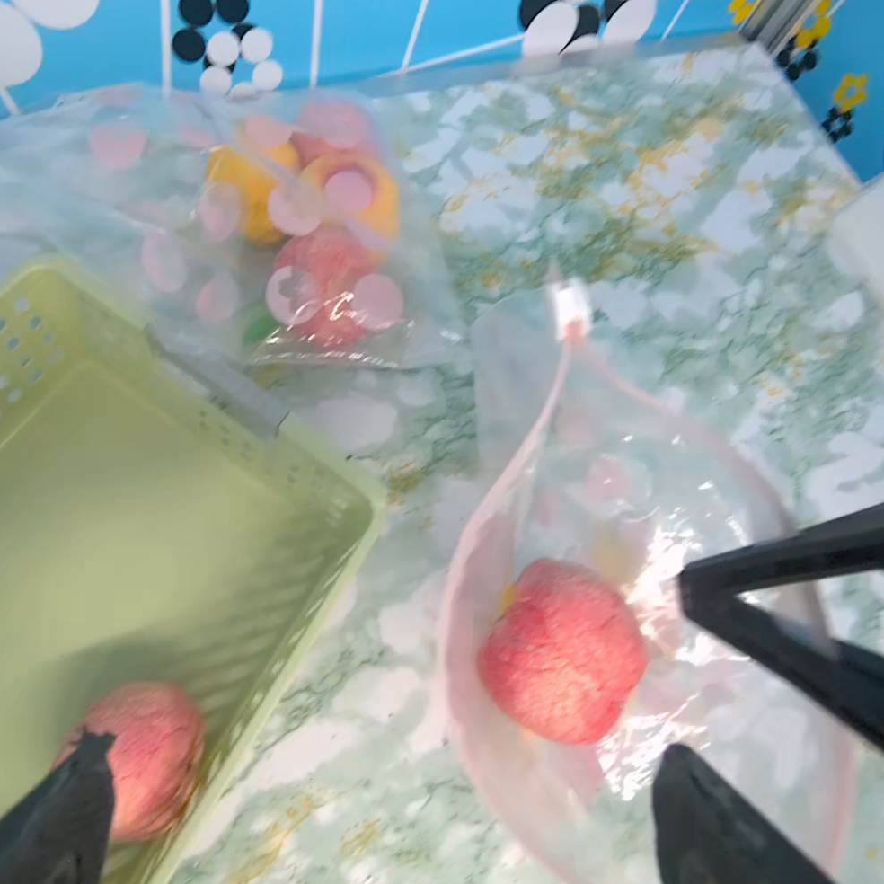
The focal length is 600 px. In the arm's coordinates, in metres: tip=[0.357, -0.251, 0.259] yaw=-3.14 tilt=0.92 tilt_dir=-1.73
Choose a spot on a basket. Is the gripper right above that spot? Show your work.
Basket: pixel (149, 540)
Spot straight below the gripper: (278, 749)
Gap right in the picture ≈ -0.078 m
Gap up in the picture ≈ 0.100 m
Picture right, in the arm's axes = (cos(yaw), sin(yaw)) = (cos(-3.14), sin(-3.14)) = (-1.000, -0.002)
Picture up, in the arm's axes = (-sin(yaw), cos(yaw)) = (0.002, -1.000)
Move = gap right × picture right + gap up × picture up = -0.078 × (-1.000, -0.002) + 0.100 × (0.002, -1.000) = (0.078, -0.100) m
Target = tip + move = (0.357, -0.251) + (0.078, -0.100) = (0.435, -0.351) m
Distance to move = √(0.078² + (-0.100)²) = 0.127 m
Lined up (within 0.02 m)? 0.127 ≥ 0.02, so no
